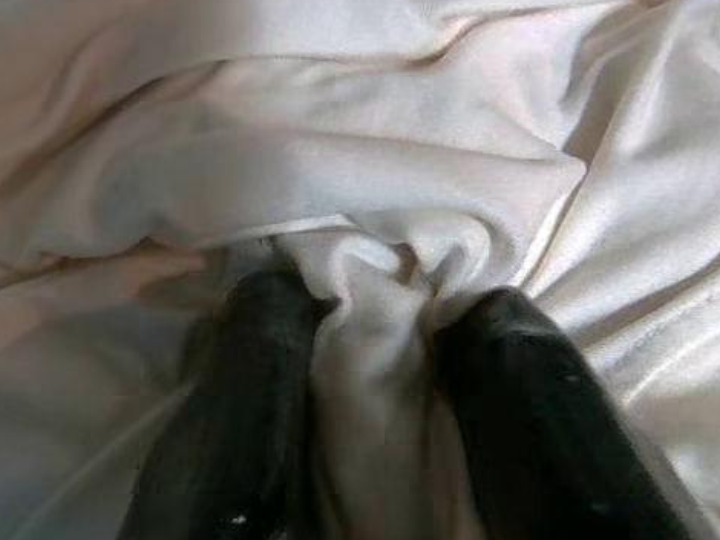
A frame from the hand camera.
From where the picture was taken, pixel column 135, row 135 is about 8.8 cm away.
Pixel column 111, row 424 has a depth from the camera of 9.1 cm.
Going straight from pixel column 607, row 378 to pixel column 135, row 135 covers 8.0 cm.
